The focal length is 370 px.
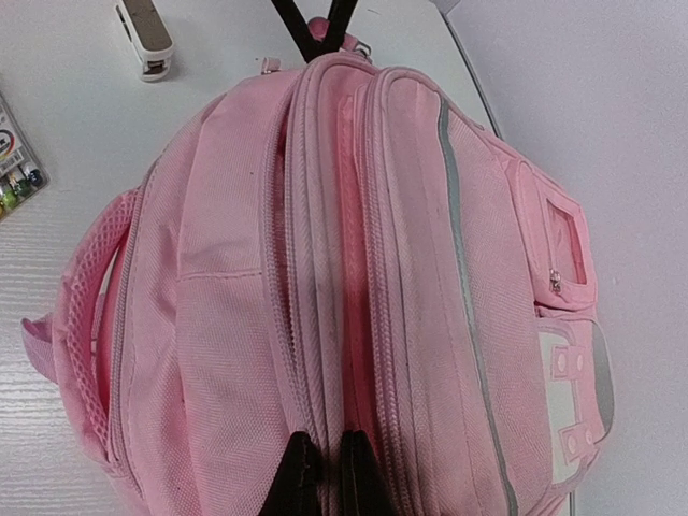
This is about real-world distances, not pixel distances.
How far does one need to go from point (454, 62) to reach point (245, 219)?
22.33 inches

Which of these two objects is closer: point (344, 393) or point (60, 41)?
point (344, 393)

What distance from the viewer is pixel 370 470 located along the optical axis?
76 mm

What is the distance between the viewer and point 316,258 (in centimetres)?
10.9

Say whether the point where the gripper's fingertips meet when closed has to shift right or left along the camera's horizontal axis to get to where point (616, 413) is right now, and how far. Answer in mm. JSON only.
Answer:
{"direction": "right", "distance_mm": 374}

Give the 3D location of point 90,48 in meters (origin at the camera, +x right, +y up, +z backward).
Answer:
(-0.217, 0.186, -0.241)

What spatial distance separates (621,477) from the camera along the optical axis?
0.338 meters

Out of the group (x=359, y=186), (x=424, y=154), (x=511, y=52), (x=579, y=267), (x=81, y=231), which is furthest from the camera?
(x=511, y=52)

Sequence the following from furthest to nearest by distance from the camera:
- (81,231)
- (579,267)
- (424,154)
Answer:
(579,267)
(81,231)
(424,154)

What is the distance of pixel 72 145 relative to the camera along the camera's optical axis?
217 millimetres

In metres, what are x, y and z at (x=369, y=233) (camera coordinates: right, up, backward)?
(0.011, 0.008, -0.122)

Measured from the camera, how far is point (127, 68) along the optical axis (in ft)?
0.839

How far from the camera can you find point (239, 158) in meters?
0.138

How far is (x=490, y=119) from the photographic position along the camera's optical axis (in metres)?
0.563

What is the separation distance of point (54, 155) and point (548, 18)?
2.260 ft

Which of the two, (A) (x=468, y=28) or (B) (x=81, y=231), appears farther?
(A) (x=468, y=28)

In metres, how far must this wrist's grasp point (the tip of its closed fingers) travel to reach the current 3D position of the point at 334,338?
0.030

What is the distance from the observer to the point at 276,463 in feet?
0.299

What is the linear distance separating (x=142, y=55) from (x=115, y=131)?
6.5cm

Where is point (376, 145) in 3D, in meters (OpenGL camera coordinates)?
(0.016, 0.044, -0.138)

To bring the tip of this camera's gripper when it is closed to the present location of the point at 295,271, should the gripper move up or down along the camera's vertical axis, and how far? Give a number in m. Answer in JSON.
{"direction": "up", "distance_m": 0.048}

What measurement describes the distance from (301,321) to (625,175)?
0.498m

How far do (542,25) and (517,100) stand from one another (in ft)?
0.482

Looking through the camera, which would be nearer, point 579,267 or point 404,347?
point 404,347

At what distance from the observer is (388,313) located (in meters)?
0.110

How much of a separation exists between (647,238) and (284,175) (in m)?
0.471

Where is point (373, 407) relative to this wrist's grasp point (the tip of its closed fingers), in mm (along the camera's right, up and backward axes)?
(8, 8, -6)
